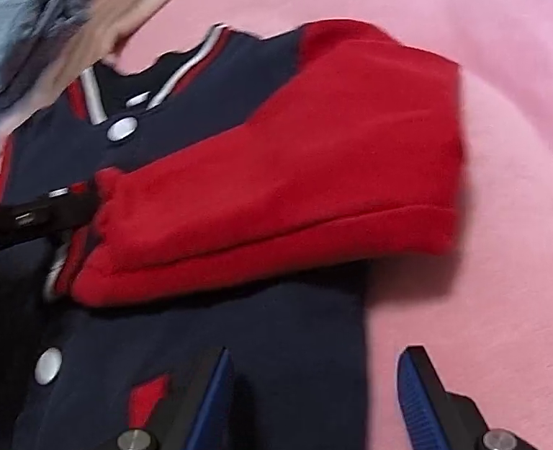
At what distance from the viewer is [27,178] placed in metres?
0.292

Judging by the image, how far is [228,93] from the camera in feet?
0.780

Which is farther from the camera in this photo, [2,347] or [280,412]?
[2,347]

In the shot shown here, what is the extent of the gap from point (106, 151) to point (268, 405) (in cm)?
20.1

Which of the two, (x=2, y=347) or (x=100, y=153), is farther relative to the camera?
(x=100, y=153)

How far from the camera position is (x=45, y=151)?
0.972 ft

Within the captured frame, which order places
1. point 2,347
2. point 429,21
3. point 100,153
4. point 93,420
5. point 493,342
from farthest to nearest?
point 100,153 → point 429,21 → point 2,347 → point 93,420 → point 493,342

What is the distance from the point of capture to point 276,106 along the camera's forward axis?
193 millimetres

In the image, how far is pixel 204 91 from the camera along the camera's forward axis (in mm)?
252

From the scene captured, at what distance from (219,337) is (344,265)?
0.166ft

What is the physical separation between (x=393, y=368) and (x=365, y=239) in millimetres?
41

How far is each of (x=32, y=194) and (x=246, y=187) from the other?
20.0cm

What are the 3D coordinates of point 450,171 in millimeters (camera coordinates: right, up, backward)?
(58, 18, -138)

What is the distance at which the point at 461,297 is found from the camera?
0.133 metres

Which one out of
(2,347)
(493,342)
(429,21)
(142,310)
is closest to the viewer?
(493,342)

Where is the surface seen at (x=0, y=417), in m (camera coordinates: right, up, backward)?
(-0.146, -0.097, -0.180)

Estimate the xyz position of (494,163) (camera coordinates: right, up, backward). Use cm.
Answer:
(8.5, 2.5, -15.8)

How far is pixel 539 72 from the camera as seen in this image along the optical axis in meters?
0.174

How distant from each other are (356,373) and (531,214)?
0.274 ft

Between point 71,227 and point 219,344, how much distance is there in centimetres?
10.7

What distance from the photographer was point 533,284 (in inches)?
4.89

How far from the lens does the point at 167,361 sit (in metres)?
0.150
